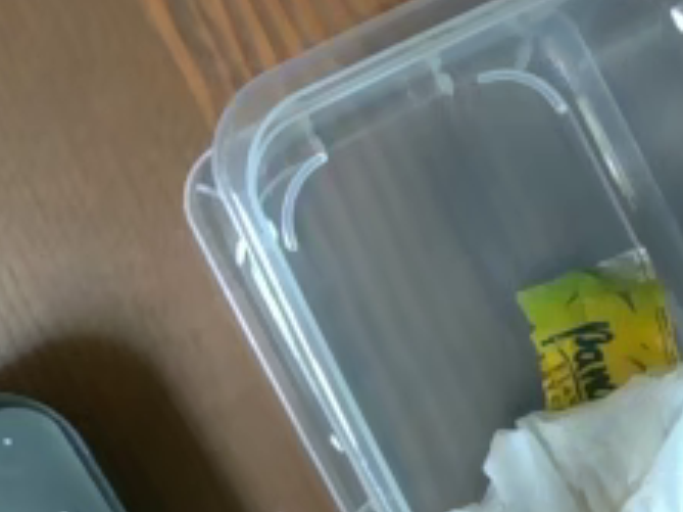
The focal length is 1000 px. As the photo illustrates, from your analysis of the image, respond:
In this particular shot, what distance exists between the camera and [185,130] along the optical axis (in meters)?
0.311

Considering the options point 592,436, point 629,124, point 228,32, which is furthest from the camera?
point 629,124

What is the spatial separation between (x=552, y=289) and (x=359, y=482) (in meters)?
0.087

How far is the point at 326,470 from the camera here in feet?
1.044

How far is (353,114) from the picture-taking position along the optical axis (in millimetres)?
317

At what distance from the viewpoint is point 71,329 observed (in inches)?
12.03

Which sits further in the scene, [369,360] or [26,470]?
[369,360]

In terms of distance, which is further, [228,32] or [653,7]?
[653,7]

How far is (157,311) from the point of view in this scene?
12.19 inches

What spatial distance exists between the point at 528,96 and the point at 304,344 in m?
0.110

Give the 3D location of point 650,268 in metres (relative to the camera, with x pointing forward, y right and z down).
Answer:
(0.326, 0.104, 0.004)

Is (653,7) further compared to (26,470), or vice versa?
(653,7)

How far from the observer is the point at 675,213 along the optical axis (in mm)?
338

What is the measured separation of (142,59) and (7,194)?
0.056m

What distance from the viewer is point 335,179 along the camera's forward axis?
0.317 m

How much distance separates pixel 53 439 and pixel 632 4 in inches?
9.18

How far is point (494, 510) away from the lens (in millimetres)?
301

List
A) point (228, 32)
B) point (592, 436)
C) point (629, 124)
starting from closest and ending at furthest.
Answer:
point (592, 436)
point (228, 32)
point (629, 124)

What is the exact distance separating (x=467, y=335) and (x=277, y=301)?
0.063 metres

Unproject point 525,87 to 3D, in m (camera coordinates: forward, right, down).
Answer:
(0.328, 0.062, -0.057)

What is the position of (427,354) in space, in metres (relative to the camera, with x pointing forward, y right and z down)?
(0.324, 0.029, 0.032)

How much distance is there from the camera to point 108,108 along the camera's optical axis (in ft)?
1.008

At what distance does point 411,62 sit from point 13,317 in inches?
5.65
